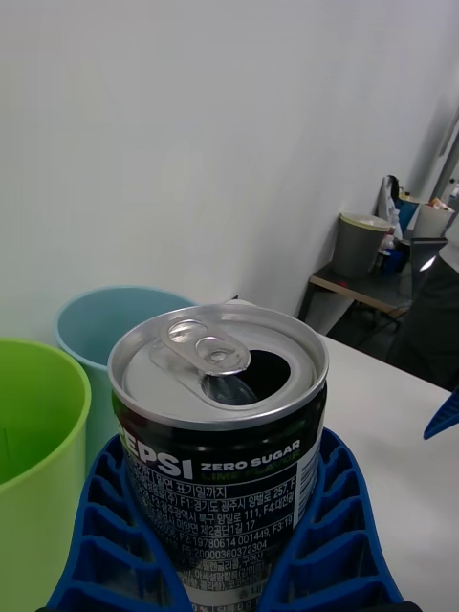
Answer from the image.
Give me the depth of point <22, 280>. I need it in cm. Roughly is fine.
Approximately 44 centimetres
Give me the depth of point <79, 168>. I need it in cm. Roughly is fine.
Approximately 45 centimetres
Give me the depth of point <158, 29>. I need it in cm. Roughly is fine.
Approximately 46 centimetres
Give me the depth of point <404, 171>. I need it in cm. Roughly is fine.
Approximately 244 centimetres
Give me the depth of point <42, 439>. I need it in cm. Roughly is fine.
Approximately 37 centimetres
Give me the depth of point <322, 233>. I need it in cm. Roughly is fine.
Approximately 143 centimetres
